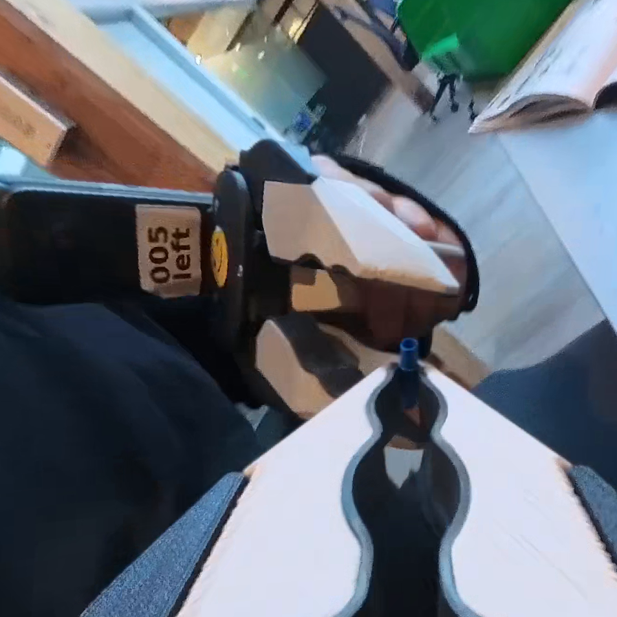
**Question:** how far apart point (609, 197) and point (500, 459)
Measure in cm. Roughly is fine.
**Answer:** about 18 cm

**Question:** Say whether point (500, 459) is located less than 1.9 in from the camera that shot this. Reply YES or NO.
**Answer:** NO

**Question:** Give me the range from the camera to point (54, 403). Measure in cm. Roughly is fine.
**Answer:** about 27 cm

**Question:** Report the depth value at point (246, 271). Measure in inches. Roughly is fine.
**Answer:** about 9 in

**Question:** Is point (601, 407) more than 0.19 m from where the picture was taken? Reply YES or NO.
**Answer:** YES

